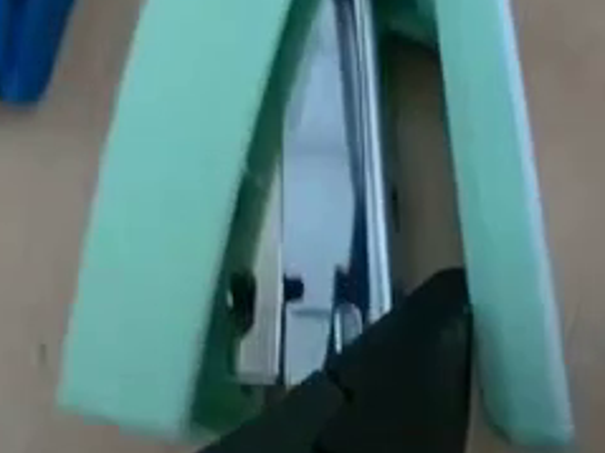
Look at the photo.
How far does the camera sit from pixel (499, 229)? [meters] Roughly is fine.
approximately 0.10 meters
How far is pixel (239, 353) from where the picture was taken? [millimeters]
approximately 107 millimeters
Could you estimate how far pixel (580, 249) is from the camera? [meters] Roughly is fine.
approximately 0.12 meters
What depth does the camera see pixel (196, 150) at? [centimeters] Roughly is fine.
approximately 11 centimeters
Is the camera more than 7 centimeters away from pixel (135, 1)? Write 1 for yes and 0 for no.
1
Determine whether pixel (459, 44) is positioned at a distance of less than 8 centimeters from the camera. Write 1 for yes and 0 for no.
0
